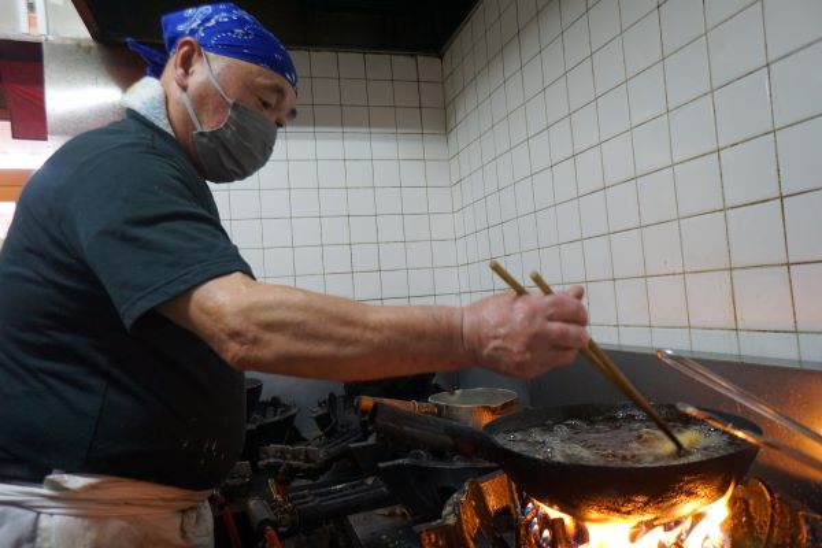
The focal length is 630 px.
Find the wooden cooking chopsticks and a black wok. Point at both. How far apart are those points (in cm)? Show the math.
Wooden cooking chopsticks: at (598, 358), depth ≈ 72.3 cm
Black wok: at (584, 478), depth ≈ 68.8 cm
Gap across the image ≈ 12.9 cm
Depth gap = 72.3 − 68.8 = 3.5 cm
Total distance = √(gap across the image² + depth gap²) = √(12.9² + 3.5²) = 13.4 cm
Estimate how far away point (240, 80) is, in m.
0.939
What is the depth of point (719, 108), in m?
0.958
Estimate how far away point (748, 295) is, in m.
0.939
